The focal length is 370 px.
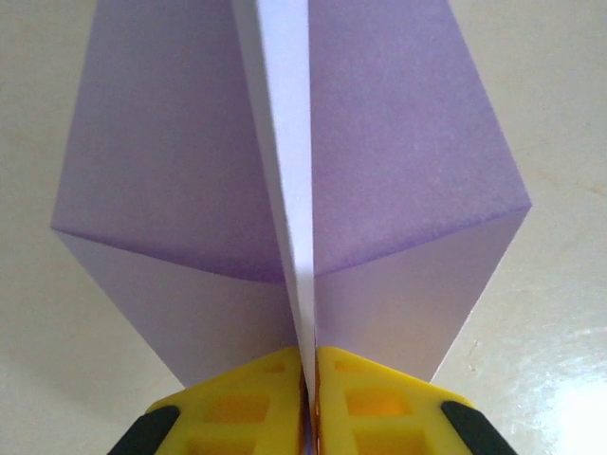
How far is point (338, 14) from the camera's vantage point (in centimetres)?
8.9

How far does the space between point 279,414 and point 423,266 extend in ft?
0.23

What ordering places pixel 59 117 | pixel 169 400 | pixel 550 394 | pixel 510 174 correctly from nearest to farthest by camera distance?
1. pixel 169 400
2. pixel 59 117
3. pixel 510 174
4. pixel 550 394

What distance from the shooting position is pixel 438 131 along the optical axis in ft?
0.34

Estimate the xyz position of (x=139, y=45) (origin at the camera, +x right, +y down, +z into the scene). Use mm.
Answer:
(-38, -42, 87)

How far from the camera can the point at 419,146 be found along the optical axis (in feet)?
0.34

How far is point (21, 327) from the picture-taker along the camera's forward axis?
0.346 ft

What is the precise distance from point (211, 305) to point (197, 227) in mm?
23

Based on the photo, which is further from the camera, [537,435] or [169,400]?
[537,435]

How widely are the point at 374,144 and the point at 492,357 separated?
9.6 centimetres

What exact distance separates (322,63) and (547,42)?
0.07 m

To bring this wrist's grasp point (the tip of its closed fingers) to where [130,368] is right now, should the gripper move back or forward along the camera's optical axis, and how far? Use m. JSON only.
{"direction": "forward", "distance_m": 0.022}

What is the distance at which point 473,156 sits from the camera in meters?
0.11

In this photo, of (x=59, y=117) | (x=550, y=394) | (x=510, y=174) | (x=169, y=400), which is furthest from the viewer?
(x=550, y=394)

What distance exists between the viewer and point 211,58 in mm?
89

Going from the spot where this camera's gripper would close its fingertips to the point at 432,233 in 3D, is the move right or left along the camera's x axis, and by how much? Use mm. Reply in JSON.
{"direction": "right", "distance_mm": 37}

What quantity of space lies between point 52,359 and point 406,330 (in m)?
0.11

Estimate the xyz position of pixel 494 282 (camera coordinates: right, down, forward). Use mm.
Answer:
(66, 19, 128)

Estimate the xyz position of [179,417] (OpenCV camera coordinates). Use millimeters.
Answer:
(-20, 31, 60)

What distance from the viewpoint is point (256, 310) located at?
10.8 cm

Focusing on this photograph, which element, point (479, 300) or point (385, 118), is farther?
point (479, 300)

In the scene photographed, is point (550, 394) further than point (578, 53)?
Yes

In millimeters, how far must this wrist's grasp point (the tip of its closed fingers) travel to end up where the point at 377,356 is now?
32

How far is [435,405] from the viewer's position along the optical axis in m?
0.06

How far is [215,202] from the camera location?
0.10 meters

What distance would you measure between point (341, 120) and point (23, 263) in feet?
0.31

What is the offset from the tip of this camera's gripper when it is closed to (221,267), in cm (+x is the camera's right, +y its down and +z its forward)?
(-2.5, -2.3, 1.1)
